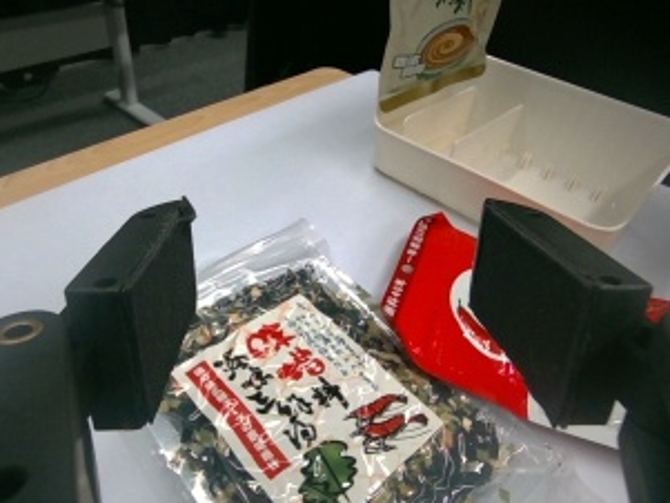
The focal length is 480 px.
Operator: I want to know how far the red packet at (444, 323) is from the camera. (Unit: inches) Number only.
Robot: 12.3
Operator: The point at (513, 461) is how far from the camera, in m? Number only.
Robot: 0.258
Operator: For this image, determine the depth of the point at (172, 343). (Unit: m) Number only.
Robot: 0.090
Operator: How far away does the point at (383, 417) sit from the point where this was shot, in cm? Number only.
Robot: 26.2
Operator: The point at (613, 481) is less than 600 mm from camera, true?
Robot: yes
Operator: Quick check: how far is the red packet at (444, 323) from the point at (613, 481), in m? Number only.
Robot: 0.121
